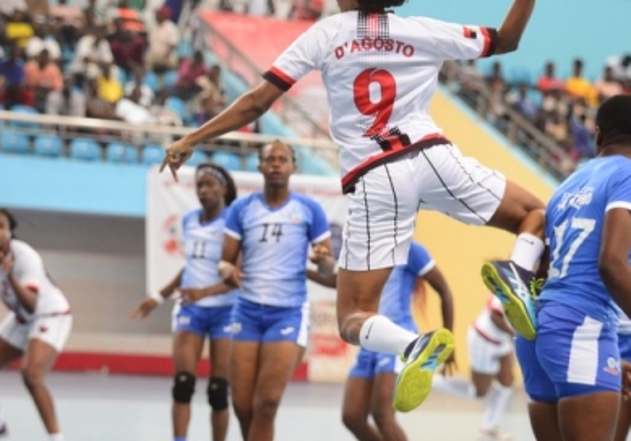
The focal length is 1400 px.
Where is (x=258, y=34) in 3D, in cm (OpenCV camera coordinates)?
(-90, -296, 2224)

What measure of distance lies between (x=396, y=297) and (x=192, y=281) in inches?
62.3

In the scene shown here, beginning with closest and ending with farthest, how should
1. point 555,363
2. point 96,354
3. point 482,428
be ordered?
point 555,363, point 482,428, point 96,354

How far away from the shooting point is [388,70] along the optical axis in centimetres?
617

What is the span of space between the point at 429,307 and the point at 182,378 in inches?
389

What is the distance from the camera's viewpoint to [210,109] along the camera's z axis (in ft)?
64.0

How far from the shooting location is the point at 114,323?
20.0 metres

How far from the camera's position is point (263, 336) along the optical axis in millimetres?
9228

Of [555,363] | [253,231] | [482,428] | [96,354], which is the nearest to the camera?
[555,363]

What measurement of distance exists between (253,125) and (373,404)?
1060cm

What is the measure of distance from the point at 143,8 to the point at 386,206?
16598mm

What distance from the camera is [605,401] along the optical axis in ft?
19.0

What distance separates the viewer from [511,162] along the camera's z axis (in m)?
20.8

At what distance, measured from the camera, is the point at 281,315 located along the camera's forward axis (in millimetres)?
9247

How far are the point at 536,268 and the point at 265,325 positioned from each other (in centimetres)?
341

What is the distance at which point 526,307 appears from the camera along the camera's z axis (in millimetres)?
5763

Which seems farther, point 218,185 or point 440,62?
point 218,185

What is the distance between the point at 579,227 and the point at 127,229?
15.0 m

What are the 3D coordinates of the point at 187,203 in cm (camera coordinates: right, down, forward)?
(-166, -22, 1819)

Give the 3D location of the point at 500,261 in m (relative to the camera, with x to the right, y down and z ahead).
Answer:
(0.77, 0.17, 5.81)

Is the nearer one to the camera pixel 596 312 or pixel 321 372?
pixel 596 312

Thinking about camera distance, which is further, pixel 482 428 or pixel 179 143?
pixel 482 428

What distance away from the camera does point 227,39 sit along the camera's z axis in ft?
70.6
